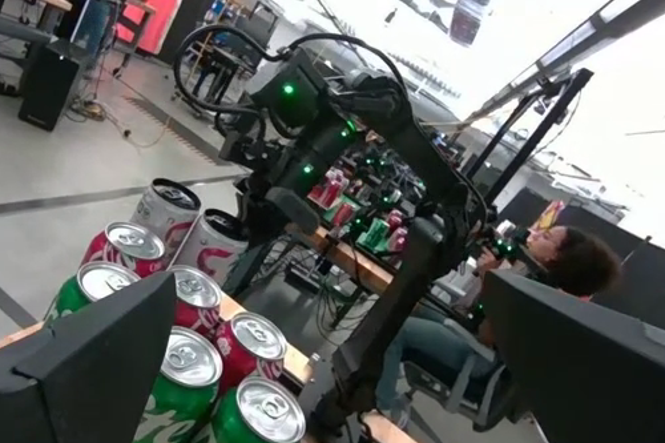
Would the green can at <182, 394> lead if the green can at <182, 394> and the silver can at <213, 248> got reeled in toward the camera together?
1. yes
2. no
1. yes
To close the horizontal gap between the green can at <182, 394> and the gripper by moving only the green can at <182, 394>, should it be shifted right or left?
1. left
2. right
2. right
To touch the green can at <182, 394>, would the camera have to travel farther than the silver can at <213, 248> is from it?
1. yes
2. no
2. no
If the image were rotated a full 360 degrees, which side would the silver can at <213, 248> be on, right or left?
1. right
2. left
2. left
